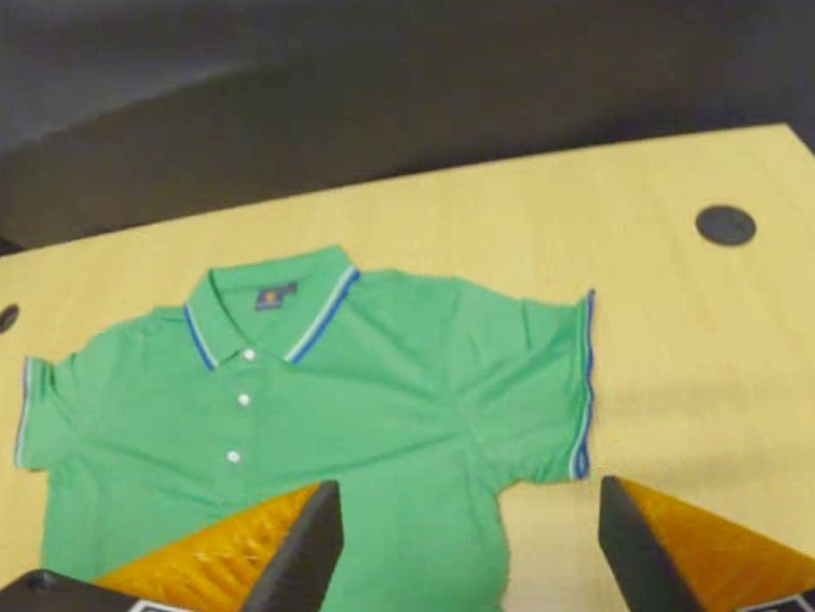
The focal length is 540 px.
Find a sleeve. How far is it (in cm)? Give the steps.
Position in the image: (523, 342)
Opposite edges: (457, 384), (591, 384)
Apparent span = 591 - 457 = 134 px
True span ≈ 9.3 cm
Depth = focal length · true span / apparent span = 540 · 9.3 / 134 = 37.5 cm
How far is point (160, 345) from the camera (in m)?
0.447
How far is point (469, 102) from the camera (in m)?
0.498
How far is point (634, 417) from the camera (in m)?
0.325
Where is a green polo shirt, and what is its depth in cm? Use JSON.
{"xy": [387, 385], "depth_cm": 37.4}
